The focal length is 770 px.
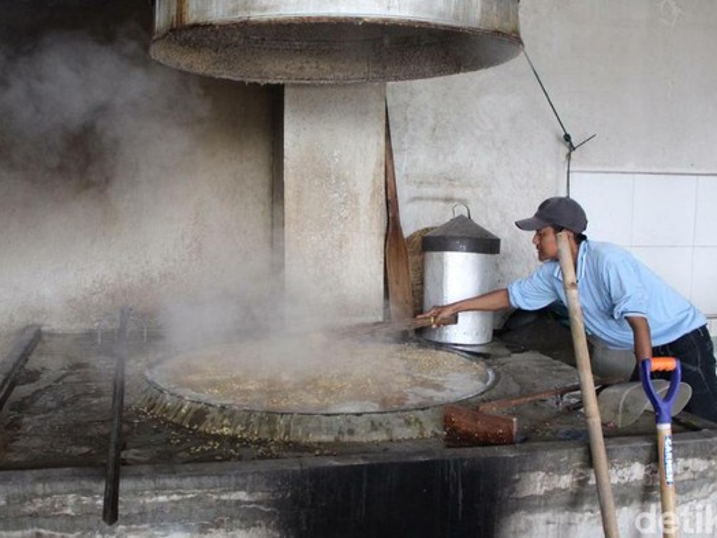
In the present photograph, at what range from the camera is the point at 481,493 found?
260cm

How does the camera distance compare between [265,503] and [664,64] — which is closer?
[265,503]

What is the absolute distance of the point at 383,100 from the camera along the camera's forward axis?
4.30 meters

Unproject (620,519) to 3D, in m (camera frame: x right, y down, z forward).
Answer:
(0.94, 0.90, 2.79)

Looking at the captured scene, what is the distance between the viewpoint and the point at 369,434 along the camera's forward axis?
278 centimetres

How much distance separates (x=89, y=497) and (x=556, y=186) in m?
3.78

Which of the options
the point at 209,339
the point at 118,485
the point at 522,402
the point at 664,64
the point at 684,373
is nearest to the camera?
the point at 118,485

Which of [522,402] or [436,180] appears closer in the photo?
[522,402]

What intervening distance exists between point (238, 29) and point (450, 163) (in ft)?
8.10

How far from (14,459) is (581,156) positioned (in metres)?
4.01

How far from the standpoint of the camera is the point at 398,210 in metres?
4.63

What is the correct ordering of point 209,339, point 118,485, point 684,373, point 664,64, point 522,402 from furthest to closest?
point 664,64
point 209,339
point 684,373
point 522,402
point 118,485

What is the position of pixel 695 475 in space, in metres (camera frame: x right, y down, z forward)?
(1.22, 0.75, 2.83)

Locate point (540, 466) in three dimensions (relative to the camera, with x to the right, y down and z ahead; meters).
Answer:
(0.62, 0.68, 2.65)

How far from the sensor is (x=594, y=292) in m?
3.53

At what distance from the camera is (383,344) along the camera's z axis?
408 centimetres

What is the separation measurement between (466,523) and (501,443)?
12.4 inches

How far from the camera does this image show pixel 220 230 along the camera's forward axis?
480cm

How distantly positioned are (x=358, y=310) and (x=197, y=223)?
3.97ft

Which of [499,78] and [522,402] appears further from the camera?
[499,78]

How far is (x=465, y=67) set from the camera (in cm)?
289

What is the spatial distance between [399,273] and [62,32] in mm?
2413

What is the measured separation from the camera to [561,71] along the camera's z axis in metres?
5.10
